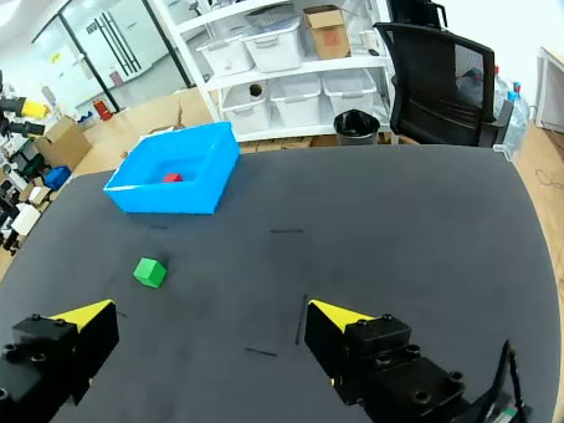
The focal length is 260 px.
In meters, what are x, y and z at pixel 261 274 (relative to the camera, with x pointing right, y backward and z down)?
(-0.024, -0.316, 0.077)

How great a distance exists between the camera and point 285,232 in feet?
1.151

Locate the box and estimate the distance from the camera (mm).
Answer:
(200, 194), 369 mm

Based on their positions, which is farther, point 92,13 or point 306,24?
point 92,13

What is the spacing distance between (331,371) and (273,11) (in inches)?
62.10

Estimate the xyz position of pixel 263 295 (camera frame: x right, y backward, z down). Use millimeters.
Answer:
(-18, -295, 97)

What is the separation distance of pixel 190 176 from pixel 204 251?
0.640 ft

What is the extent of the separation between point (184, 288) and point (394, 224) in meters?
0.287

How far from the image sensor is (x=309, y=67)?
1.239 meters

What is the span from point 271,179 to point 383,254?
0.217 m

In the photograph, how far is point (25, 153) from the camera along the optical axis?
2.214 m

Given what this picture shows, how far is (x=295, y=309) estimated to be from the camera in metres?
0.276

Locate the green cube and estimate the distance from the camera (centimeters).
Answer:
(148, 274), 31.2 centimeters

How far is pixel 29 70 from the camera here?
2253mm

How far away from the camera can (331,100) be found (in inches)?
54.44

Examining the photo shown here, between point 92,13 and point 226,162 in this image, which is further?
point 92,13

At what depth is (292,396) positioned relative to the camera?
0.693ft

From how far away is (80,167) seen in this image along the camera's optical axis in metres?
2.367

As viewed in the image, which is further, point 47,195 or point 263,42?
point 47,195
